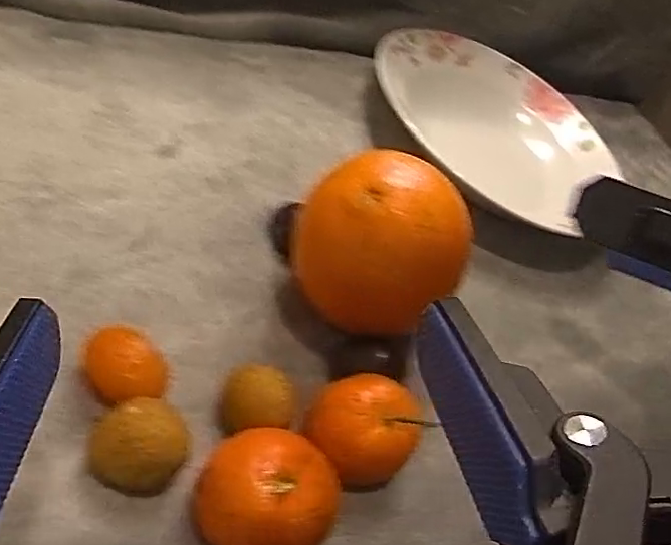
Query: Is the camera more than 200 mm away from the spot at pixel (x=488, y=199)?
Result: yep
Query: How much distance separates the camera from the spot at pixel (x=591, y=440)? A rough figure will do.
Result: about 81 mm
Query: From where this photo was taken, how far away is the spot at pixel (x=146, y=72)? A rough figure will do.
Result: about 281 mm
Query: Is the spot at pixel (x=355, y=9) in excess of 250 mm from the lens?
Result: yep
